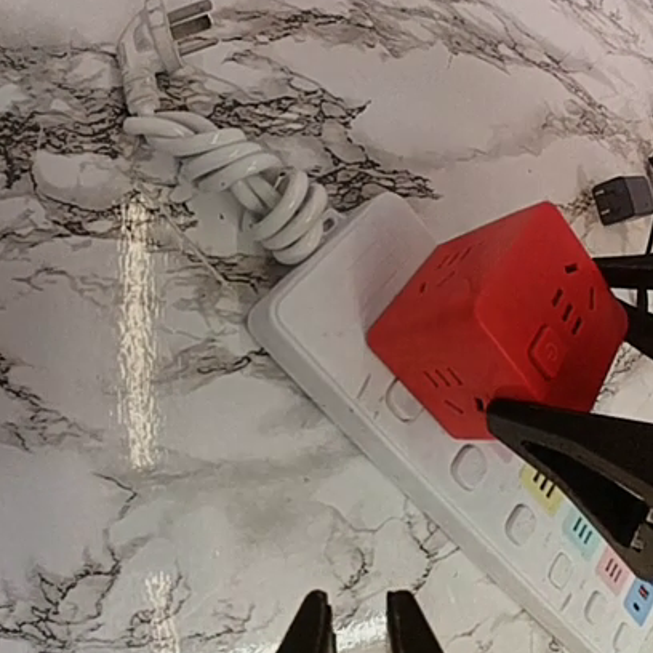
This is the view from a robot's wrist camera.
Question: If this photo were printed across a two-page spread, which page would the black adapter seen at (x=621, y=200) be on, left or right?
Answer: right

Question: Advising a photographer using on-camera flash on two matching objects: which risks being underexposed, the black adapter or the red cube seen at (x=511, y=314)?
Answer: the black adapter

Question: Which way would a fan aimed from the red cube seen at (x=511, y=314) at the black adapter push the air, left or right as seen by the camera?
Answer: right

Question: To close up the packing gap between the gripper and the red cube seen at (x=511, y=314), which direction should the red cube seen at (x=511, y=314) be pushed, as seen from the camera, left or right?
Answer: left

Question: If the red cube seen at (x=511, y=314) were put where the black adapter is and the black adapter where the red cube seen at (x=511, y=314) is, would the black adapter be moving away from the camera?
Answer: no

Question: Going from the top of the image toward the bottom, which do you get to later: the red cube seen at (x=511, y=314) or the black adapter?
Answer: the red cube

